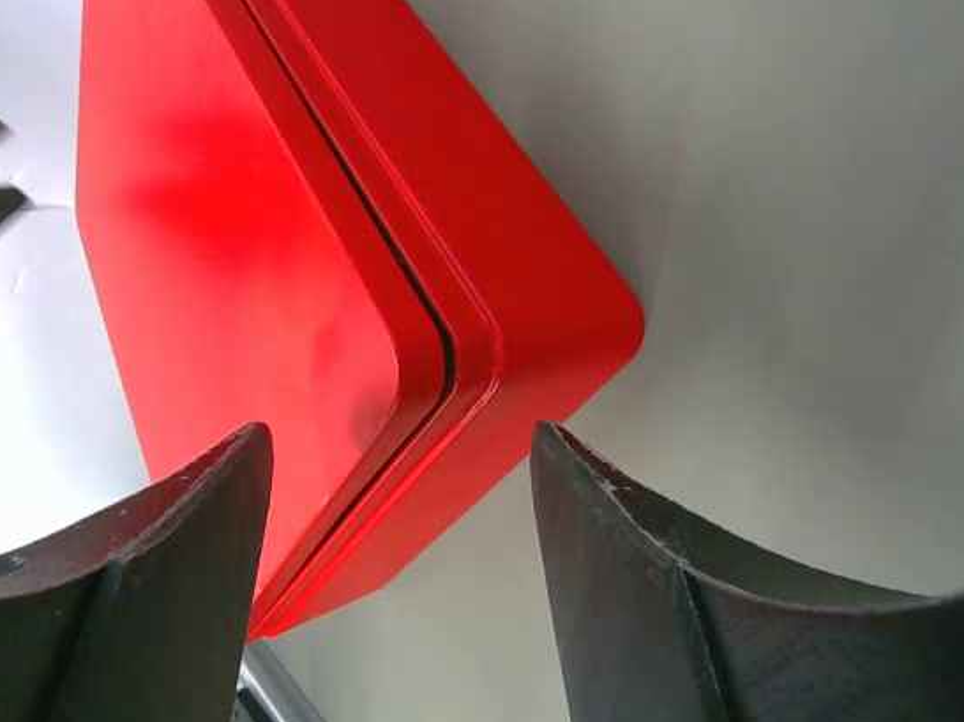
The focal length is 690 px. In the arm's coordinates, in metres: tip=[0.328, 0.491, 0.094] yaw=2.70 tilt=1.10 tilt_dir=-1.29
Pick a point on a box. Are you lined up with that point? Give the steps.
Box: pixel (313, 230)
Where the gripper would land if lowered straight down: (422, 430)
Gap right in the picture ~ -0.024 m
Gap up in the picture ~ 0.044 m
Picture right, in the arm's axes = (cos(yaw), sin(yaw)) = (cos(2.70), sin(2.70)) = (-0.904, 0.427)
Picture up, in the arm's axes = (-sin(yaw), cos(yaw)) = (-0.427, -0.904)
Move = gap right * picture right + gap up * picture up = -0.024 * (-0.904, 0.427) + 0.044 * (-0.427, -0.904) = (0.003, -0.050) m
Goal = tip + move = (0.328, 0.491) + (0.003, -0.050) = (0.331, 0.441) m
Length of the move = sqrt(0.003**2 + (-0.050)**2) = 0.050 m
Lined up (within 0.02 m)? 0.050 >= 0.02, so no
